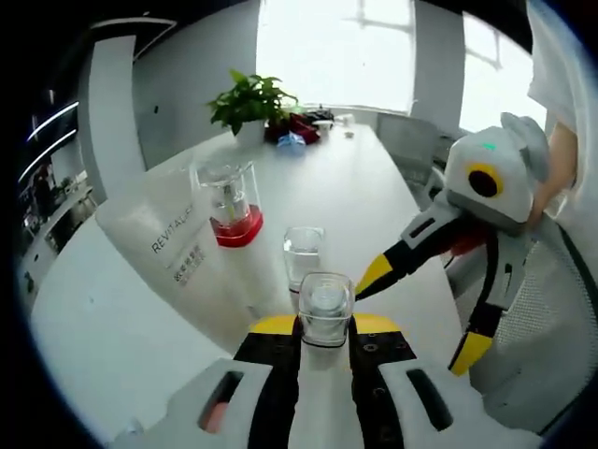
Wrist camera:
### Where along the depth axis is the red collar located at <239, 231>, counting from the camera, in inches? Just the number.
4.9

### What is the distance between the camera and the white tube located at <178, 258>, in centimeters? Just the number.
7.2

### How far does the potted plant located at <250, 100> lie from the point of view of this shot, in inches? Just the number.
26.6

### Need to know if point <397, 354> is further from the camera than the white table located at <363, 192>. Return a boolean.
False

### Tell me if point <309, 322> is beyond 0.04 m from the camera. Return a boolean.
True

